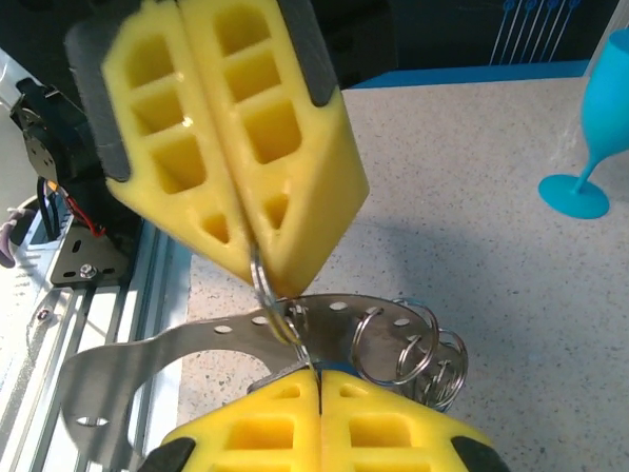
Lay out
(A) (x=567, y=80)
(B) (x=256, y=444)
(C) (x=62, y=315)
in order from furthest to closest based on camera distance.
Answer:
(A) (x=567, y=80) > (C) (x=62, y=315) > (B) (x=256, y=444)

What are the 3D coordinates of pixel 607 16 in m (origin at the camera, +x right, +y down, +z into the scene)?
(0.486, -0.365, 0.681)

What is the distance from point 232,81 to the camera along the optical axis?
0.08m

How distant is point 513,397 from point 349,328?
0.839 ft

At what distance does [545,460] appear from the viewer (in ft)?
0.91

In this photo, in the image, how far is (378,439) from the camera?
0.239ft

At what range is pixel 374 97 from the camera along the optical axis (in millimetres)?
620

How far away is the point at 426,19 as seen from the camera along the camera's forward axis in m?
0.65

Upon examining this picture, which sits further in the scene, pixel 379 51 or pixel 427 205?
pixel 427 205

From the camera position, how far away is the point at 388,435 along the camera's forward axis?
0.238ft

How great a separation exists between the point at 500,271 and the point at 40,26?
0.39 metres

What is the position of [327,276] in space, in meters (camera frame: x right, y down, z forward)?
(0.012, 0.038, 0.386)

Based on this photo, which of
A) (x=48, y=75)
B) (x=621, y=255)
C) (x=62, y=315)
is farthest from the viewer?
(x=621, y=255)

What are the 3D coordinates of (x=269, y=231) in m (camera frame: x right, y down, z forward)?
(-0.009, -0.001, 0.078)

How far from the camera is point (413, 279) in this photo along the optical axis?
0.38m

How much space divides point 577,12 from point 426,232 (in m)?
0.54

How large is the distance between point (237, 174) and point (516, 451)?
30.1 centimetres

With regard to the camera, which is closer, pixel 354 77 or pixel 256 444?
pixel 256 444

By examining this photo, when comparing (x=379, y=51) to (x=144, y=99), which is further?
(x=379, y=51)

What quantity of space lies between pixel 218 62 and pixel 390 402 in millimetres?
73

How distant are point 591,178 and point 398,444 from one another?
1.751ft

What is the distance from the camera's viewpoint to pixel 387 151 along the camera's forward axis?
52.3 cm

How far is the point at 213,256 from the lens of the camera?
0.264 ft
